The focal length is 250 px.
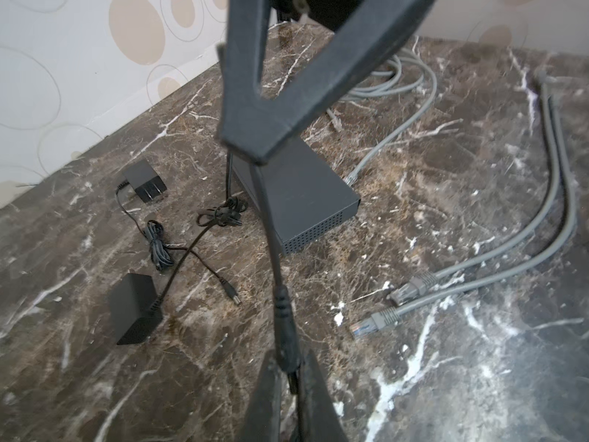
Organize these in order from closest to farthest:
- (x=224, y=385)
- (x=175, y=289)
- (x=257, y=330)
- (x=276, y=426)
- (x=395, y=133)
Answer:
(x=276, y=426), (x=224, y=385), (x=257, y=330), (x=175, y=289), (x=395, y=133)

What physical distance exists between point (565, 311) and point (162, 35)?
2.347ft

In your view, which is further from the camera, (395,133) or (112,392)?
(395,133)

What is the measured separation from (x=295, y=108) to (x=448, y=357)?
22.9 cm

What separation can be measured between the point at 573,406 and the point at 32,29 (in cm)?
71.9

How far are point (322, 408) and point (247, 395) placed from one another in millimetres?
167

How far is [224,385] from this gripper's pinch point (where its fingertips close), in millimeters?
147

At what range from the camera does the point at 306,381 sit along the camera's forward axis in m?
0.07

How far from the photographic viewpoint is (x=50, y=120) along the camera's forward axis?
401 mm

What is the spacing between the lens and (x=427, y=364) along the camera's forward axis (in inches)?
8.03

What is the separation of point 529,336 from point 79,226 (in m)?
0.50

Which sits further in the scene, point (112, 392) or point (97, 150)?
point (97, 150)

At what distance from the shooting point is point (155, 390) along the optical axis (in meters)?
0.21

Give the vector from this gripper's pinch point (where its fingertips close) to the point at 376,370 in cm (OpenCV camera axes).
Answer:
(6.9, 6.3, 11.0)

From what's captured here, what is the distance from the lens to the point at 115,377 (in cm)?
21.6

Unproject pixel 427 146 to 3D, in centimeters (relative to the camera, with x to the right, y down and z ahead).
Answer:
(18.5, -9.6, 34.8)

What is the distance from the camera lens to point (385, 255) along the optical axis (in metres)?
0.26

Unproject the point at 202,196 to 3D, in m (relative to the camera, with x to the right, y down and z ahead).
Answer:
(-0.125, -0.031, 0.333)

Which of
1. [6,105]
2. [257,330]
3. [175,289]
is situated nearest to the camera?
[257,330]

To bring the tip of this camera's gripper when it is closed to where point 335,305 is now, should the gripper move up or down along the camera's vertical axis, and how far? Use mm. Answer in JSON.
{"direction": "down", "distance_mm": 24}

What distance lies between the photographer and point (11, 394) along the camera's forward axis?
0.21 m

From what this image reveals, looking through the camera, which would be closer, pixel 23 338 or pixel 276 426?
pixel 276 426

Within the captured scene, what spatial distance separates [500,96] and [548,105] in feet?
0.20

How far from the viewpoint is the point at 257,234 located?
28.9cm

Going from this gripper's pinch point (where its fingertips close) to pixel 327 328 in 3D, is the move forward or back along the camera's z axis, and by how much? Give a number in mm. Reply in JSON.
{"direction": "forward", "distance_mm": 131}

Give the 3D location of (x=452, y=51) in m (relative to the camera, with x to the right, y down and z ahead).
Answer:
(0.313, -0.315, 0.497)

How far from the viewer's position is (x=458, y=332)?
0.21 m
